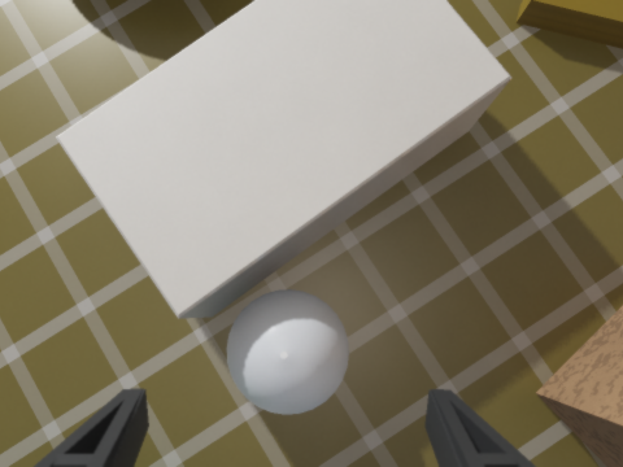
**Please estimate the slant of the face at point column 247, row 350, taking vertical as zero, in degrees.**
55

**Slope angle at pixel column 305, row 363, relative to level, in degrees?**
21

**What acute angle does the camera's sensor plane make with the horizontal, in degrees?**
8

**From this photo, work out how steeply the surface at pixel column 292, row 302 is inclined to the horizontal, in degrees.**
53

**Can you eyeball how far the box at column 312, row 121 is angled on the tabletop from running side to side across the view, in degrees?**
36

